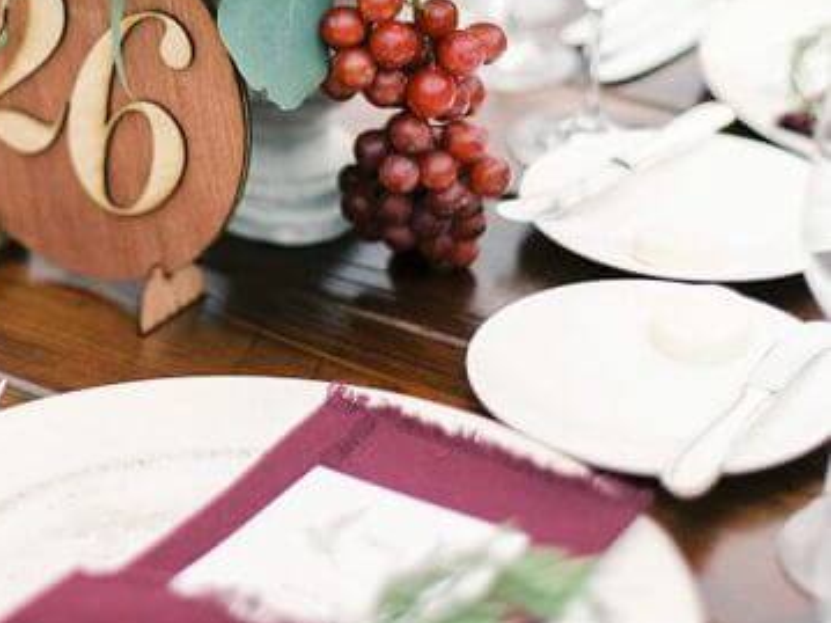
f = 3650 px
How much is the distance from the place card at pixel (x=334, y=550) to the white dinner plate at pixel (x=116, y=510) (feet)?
Around 0.3 feet
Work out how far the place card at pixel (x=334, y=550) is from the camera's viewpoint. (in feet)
Around 4.1 feet
